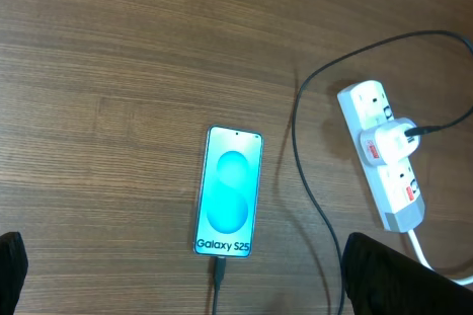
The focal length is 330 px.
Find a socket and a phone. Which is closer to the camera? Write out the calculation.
Socket: at (366, 107), depth ~ 43.0 cm
Phone: at (229, 194), depth ~ 37.9 cm
Comparison: 37.9 < 43.0
Closer to the camera: phone
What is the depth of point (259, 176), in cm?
39.3
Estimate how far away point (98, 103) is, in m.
0.35
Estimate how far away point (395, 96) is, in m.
0.48
